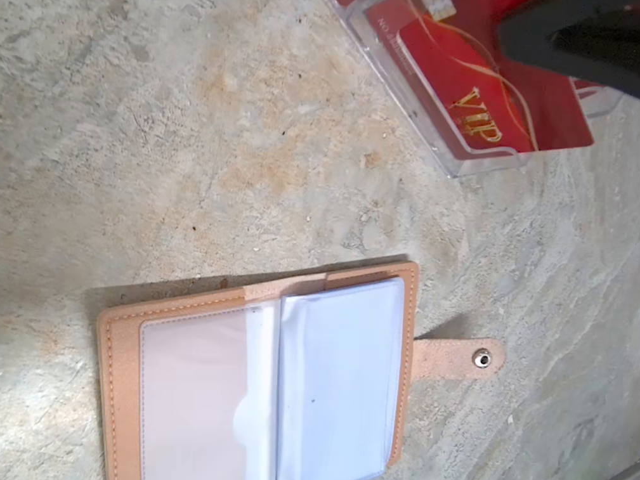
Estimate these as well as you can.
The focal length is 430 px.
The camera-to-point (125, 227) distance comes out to 13.6 cm.
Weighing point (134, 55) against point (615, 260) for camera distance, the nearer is point (134, 55).
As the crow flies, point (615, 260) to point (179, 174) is 35.5 cm.
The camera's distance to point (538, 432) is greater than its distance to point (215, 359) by 20.0 cm.
